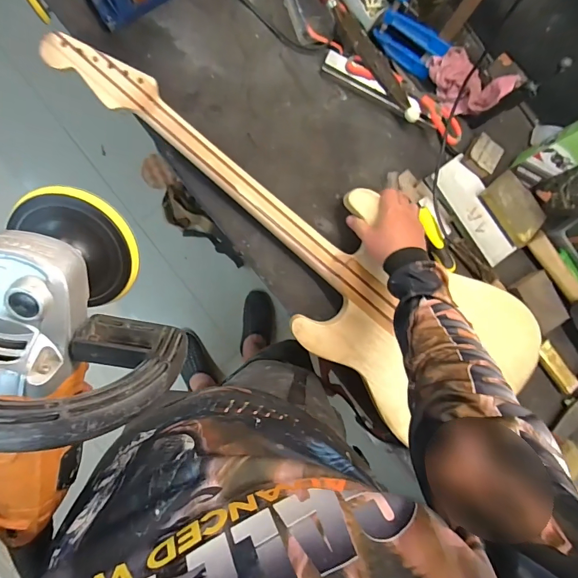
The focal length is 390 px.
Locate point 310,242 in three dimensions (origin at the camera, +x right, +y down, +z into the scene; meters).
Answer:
(0.036, -0.080, 0.659)

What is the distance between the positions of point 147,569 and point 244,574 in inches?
2.66

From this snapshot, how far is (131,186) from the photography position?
4.517ft

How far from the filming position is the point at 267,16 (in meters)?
0.674

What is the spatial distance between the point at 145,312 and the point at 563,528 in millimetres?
1391

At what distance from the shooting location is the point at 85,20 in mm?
641

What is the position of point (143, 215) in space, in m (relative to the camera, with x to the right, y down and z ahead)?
(-0.527, -0.266, 1.375)

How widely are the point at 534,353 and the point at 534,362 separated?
0.058ft

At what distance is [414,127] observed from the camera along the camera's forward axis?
703 mm

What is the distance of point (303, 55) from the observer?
0.674 m

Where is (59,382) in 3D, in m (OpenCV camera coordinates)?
(-0.177, 0.072, 0.295)

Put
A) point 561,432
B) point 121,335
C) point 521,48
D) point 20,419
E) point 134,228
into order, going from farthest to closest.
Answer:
point 134,228 → point 561,432 → point 521,48 → point 121,335 → point 20,419

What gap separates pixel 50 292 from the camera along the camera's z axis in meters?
0.273

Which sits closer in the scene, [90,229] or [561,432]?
[90,229]

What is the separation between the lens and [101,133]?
1349 mm

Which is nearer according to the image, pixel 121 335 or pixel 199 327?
pixel 121 335

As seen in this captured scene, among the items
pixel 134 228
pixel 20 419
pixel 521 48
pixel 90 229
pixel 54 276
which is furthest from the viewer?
pixel 134 228

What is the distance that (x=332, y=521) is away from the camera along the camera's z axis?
0.240 meters

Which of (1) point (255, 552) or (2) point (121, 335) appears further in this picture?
(2) point (121, 335)

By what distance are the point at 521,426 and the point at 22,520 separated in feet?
1.515

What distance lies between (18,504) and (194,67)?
664 mm

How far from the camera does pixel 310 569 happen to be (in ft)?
0.715

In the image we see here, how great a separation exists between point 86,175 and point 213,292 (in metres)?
0.621
